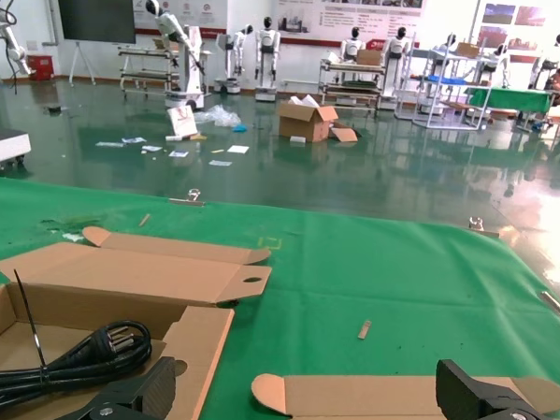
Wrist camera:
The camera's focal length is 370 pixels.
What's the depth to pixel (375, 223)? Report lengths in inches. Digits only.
28.7
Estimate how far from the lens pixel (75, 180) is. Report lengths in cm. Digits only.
273.4
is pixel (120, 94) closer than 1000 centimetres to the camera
yes
